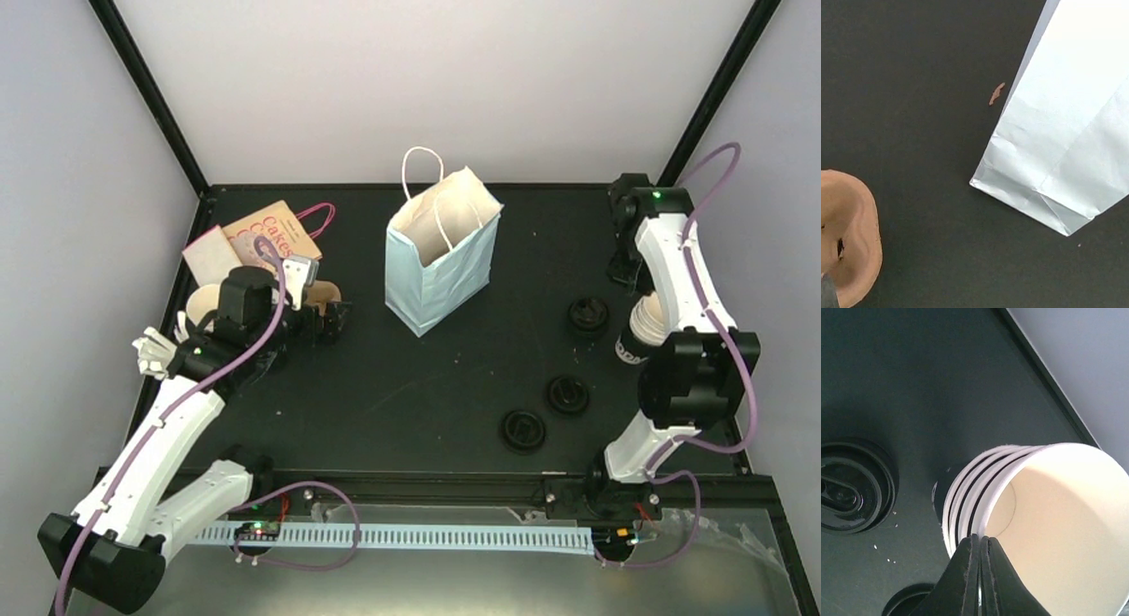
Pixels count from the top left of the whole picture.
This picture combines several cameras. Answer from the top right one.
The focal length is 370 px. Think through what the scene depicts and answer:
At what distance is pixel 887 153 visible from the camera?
0.37m

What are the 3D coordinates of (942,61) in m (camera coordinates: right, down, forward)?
(-0.038, -0.110, 0.446)

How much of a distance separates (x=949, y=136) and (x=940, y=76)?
0.08 metres

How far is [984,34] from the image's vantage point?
1.580ft

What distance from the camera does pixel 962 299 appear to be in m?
0.30

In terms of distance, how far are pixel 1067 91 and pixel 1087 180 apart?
8.3 centimetres

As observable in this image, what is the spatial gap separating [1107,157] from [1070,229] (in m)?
0.11

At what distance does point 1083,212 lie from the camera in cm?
30.7

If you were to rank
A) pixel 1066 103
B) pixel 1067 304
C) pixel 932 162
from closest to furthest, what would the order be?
pixel 1066 103 → pixel 1067 304 → pixel 932 162

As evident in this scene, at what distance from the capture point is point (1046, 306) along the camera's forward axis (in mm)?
312

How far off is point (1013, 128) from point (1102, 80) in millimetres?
78

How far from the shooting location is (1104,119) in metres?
0.23

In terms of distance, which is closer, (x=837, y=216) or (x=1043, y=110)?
(x=1043, y=110)

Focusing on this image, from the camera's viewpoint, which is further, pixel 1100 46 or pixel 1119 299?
pixel 1119 299

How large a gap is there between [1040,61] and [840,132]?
0.765 feet

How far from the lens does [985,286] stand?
31.4 centimetres

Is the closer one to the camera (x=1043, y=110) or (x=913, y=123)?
(x=1043, y=110)

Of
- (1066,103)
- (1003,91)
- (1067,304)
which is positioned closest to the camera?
(1066,103)

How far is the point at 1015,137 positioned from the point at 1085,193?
0.07 meters

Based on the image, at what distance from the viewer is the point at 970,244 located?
0.33 m

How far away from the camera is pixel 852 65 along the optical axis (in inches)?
16.54

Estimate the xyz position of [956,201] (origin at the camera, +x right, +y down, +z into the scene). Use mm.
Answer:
(-17, 45, 353)

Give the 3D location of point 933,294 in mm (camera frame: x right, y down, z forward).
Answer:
(-35, 118, 305)
